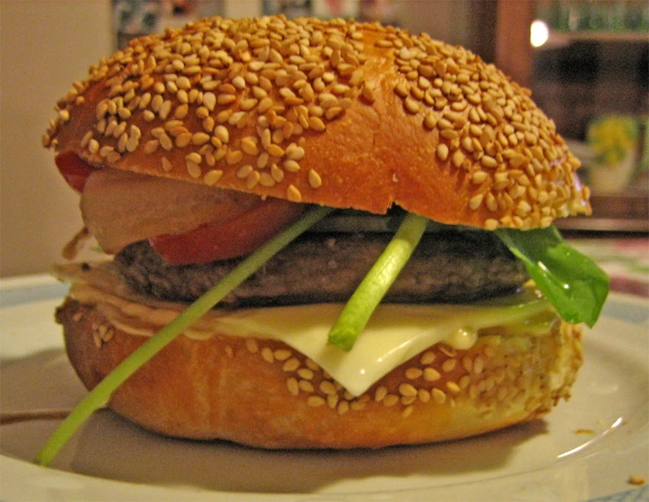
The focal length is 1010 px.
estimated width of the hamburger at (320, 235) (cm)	11
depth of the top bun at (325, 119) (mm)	198
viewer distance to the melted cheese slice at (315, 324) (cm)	20
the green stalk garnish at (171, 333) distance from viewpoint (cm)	20
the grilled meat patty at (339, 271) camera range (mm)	209
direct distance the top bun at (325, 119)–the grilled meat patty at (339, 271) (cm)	3
